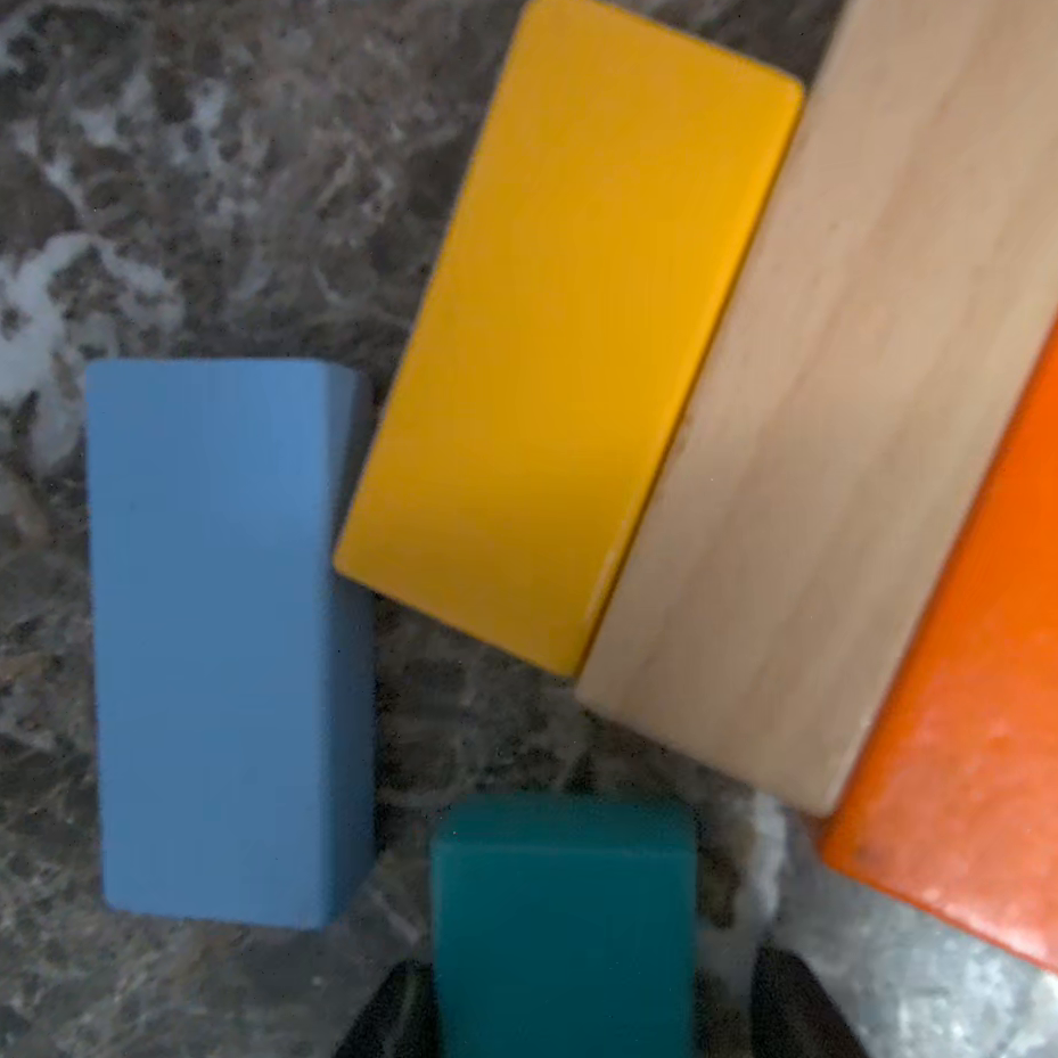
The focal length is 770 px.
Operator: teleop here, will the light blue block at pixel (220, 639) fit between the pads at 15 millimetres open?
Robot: Nope
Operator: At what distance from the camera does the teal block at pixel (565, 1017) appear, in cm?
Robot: ~8.4 centimetres
